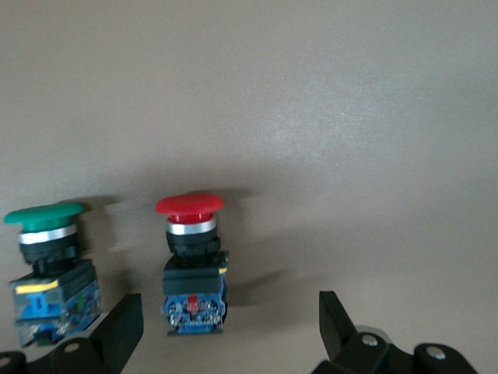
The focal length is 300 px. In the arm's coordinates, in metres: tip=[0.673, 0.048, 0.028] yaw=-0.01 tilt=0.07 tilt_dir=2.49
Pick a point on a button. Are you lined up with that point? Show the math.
Button: at (193, 266)
Spot straight below the gripper: (237, 272)
Error right in the picture ≈ -0.023 m
Error up in the picture ≈ 0.013 m
Picture right, in the arm's axes = (cos(yaw), sin(yaw)) = (cos(-0.01), sin(-0.01)) = (1.000, -0.010)
Picture up, in the arm's axes = (-sin(yaw), cos(yaw)) = (0.010, 1.000)
Move = error right × picture right + error up × picture up = -0.023 × (1.000, -0.010) + 0.013 × (0.010, 1.000) = (-0.023, 0.013) m
New position = tip + move = (0.673, 0.048) + (-0.023, 0.013) = (0.650, 0.061) m
Distance to move = √((-0.023)² + 0.013²) = 0.026 m
Lined up (within 0.02 m)? 0.026 ≥ 0.02, so no
